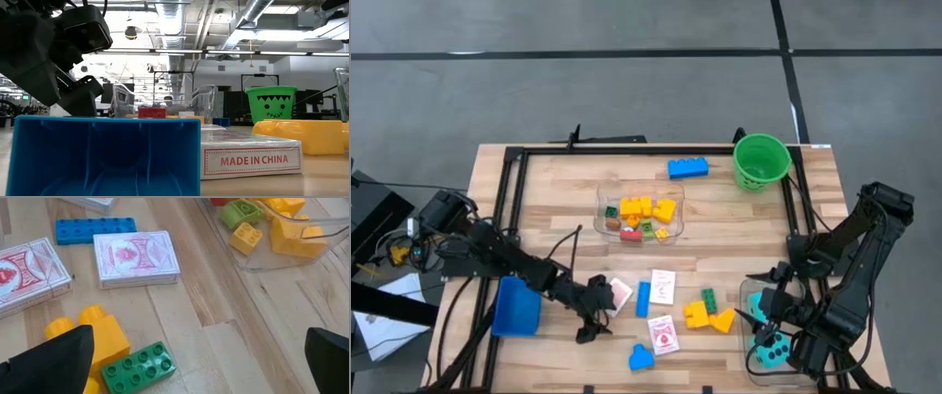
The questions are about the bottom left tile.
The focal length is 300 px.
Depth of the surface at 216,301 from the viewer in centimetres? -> 36.2 centimetres, roughly.
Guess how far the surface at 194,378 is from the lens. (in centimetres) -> 30.7 centimetres or so.
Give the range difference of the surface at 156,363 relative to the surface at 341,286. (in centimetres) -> Approximately -13.4 centimetres.
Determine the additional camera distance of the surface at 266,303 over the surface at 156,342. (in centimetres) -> The surface at 266,303 sits 8.0 centimetres further back.
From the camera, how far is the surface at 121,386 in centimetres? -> I'd estimate 27.0 centimetres.
